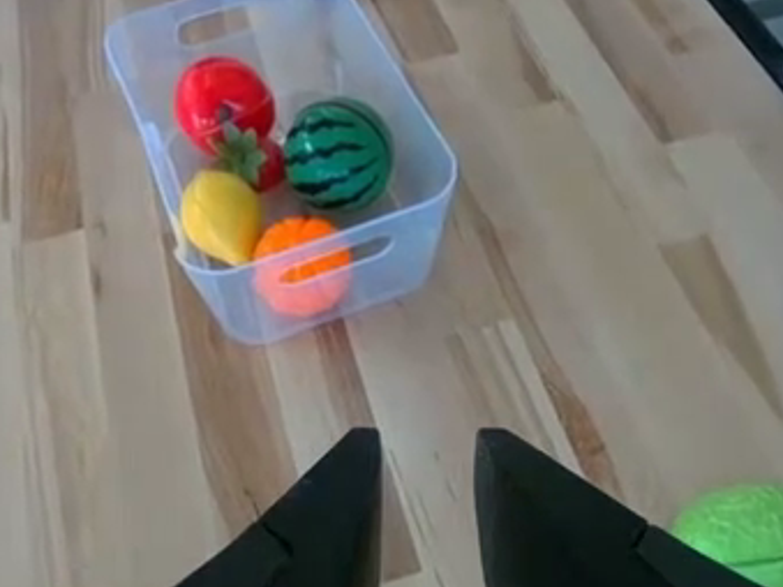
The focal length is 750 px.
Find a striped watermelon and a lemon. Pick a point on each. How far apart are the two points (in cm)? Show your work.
Striped watermelon: pixel (338, 153), depth: about 39.7 cm
Lemon: pixel (222, 211), depth: about 39.1 cm
Offset across the image: about 6.8 cm
Depth offset = 39.7 - 39.1 = 0.6 cm
Total distance = sqrt(offset across the image^2 + depth offset^2) = sqrt(6.8^2 + 0.6^2) = 6.8 cm
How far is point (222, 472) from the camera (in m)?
0.370
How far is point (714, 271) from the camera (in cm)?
41.5
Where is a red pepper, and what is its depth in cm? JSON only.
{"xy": [222, 100], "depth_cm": 43.0}
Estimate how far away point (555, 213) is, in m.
0.441
